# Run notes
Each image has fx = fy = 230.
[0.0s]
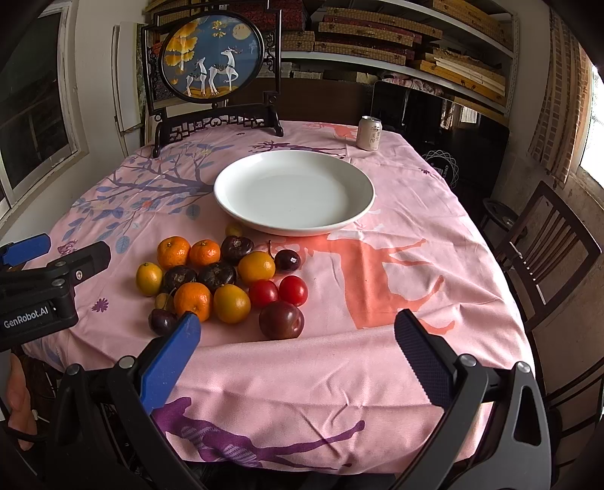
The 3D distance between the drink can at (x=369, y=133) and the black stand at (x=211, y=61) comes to 19.3 inches.
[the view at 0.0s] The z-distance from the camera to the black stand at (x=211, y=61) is 18.2 inches.
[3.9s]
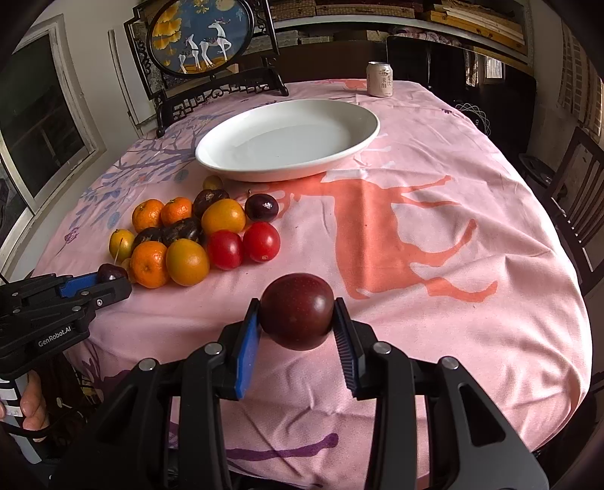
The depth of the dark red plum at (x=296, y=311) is 3.9 inches.
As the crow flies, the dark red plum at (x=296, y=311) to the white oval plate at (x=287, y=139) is 11.0 inches.
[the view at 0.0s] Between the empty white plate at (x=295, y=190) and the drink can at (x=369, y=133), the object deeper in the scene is the drink can.
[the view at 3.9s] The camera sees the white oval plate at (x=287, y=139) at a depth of 12.3 inches.
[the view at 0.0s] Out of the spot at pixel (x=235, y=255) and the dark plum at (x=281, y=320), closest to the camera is the dark plum at (x=281, y=320).
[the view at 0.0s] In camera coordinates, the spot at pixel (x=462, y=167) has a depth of 44.2 inches.
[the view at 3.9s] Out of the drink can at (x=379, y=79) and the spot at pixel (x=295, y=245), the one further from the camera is the drink can at (x=379, y=79).
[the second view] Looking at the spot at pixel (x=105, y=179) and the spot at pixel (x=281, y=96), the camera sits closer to the spot at pixel (x=105, y=179).
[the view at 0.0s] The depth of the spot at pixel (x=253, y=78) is 21.6 inches.
